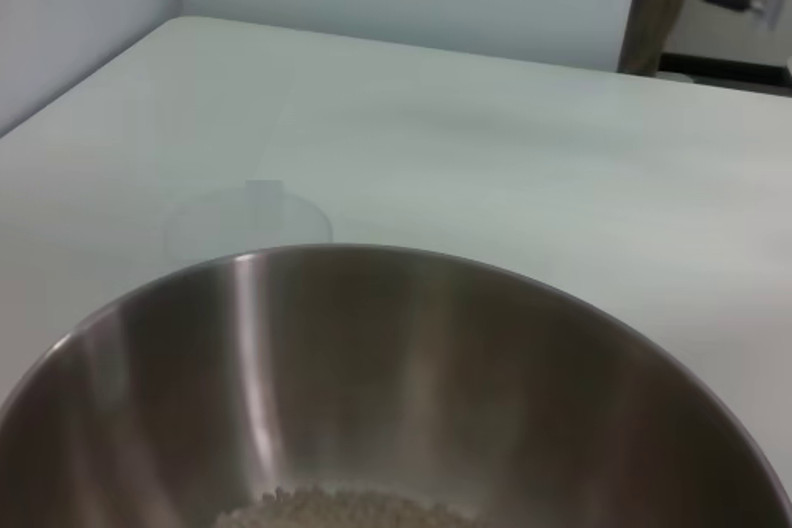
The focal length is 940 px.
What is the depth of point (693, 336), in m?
0.464
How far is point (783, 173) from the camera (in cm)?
62.0
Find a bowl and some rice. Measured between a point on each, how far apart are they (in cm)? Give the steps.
Bowl: at (452, 381), depth ~ 35.8 cm
Rice: at (365, 505), depth ~ 36.0 cm
Gap across the image ~ 5.7 cm
Depth gap = 36.0 - 35.8 = 0.2 cm
Straight-line distance = sqrt(gap across the image**2 + depth gap**2) = sqrt(5.7**2 + 0.2**2) = 5.7 cm
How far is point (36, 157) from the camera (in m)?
0.612
